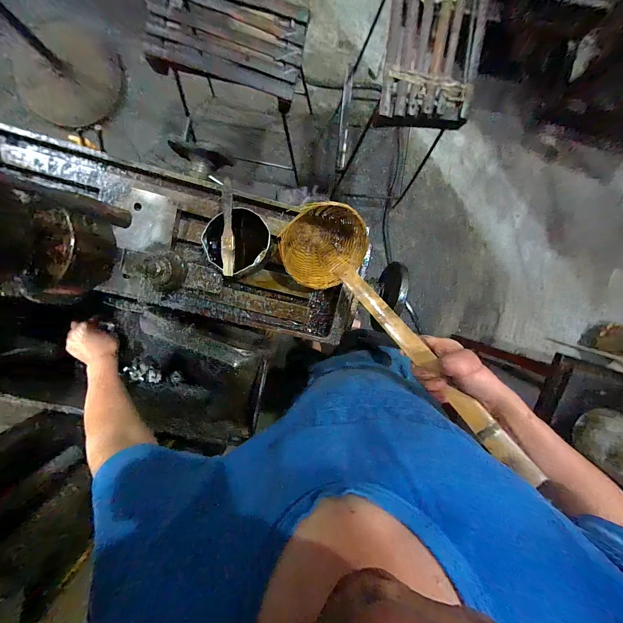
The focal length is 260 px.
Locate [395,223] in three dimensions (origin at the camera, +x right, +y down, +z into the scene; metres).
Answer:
(0.442, -0.461, 1.375)

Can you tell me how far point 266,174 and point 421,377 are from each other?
123.8cm

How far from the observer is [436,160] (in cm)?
138.5

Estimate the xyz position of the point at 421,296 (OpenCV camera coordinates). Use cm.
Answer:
(59.9, -8.2, 142.8)

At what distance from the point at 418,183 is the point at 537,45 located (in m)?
0.66

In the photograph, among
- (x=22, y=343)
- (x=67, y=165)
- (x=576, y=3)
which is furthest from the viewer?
(x=576, y=3)

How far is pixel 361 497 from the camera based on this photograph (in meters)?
0.21

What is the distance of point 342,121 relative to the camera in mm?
1023

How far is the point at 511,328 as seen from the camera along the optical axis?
147.1 centimetres

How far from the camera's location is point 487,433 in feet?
1.05

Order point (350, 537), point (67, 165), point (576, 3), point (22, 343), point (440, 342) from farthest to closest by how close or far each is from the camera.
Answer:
point (576, 3) → point (22, 343) → point (67, 165) → point (440, 342) → point (350, 537)

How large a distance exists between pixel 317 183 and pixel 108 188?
109.3 cm

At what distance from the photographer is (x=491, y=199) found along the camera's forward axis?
1.38 meters

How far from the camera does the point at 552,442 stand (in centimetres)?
30.9

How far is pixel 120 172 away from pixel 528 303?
5.976ft

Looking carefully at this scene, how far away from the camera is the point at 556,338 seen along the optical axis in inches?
57.28

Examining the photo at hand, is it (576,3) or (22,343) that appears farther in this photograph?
(576,3)

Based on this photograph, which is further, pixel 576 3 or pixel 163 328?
pixel 576 3

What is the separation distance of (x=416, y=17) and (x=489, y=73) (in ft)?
3.02

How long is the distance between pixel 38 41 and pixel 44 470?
1.78 meters

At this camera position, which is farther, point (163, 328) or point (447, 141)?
point (447, 141)

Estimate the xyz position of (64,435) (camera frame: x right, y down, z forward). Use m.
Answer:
(-0.436, 0.218, 0.462)

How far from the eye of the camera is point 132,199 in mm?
452
